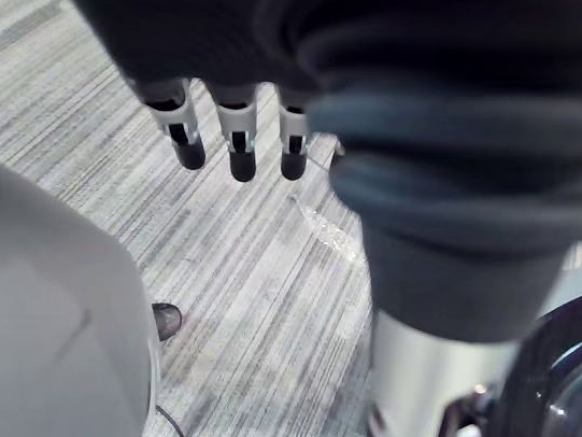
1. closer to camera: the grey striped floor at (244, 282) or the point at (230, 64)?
Closer: the point at (230, 64)
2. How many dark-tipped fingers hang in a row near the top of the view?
Three
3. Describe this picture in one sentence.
A robot hand with dark-tipped fingers hangs over a grey streaked surface, with a smooth pale grey object at the left and a blurry dark and white robot part at the right.
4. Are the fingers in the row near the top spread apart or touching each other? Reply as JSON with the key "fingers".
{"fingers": "spread apart"}
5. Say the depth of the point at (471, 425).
Roughly 107 mm from the viewpoint.
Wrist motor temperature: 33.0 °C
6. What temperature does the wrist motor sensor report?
33.0 °C
